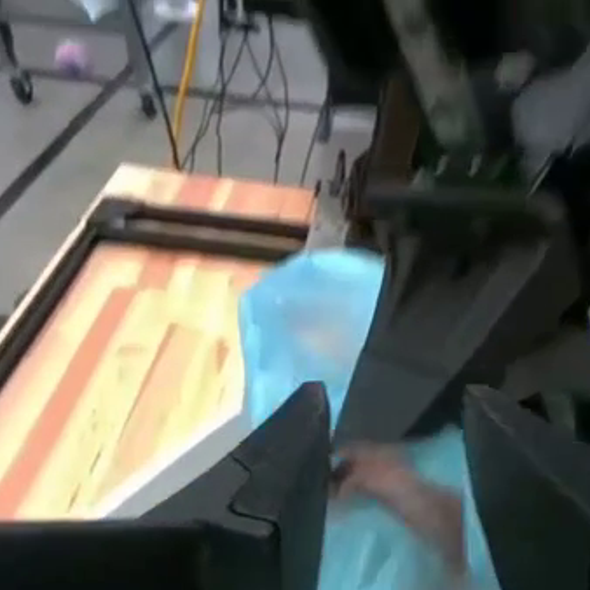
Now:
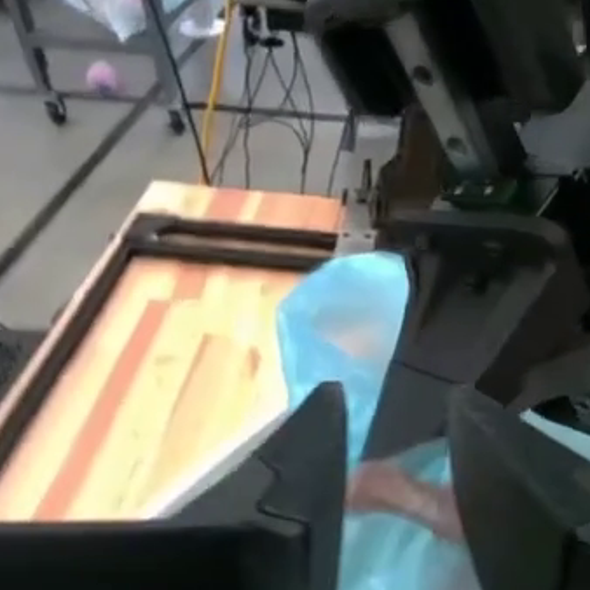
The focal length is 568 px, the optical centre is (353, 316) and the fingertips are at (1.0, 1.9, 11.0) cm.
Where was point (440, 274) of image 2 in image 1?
[419, 256]
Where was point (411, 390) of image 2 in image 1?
[383, 381]
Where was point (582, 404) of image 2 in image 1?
[555, 401]
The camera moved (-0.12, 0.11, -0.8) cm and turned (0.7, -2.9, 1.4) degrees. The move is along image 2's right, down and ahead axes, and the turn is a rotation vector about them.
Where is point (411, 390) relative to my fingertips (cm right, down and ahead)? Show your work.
Same point in image 1: (383, 381)
Lens distortion: small
Without the rotation = (383, 381) rotated by (-0.7, 2.9, -1.4) degrees = (414, 387)
Disparity in x = 414 - 411 = 3 px, too small to triangulate
Depth by eye: about 15.0 cm
Right of the camera = (x - centre x) * depth / focal length = (411 - 353) * 15.0 / 568 = 1.5 cm
Down from the camera = (y - centre y) * depth / focal length = (390 - 316) * 15.0 / 568 = 2.0 cm
Offset = (right, down, depth) - fingertips = (1.5, 2.0, 15.0) - (1.0, 1.9, 11.0) = (0.5, 0.1, 4.0) cm
Between the fingers? no
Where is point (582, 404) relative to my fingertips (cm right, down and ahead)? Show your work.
Same point in image 1: (555, 401)
Lens distortion: small
Without the rotation = (555, 401) rotated by (-0.7, 2.9, -1.4) degrees = (591, 404)
Disparity in x = 591 - 582 = 9 px, too small to triangulate
Depth by eye: about 21.0 cm
Right of the camera = (x - centre x) * depth / focal length = (582 - 353) * 21.0 / 568 = 8.5 cm
Down from the camera = (y - centre y) * depth / focal length = (404 - 316) * 21.0 / 568 = 3.3 cm
Offset = (right, down, depth) - fingertips = (8.5, 3.3, 21.0) - (1.0, 1.9, 11.0) = (7.5, 1.4, 10.0) cm
Between the fingers? no
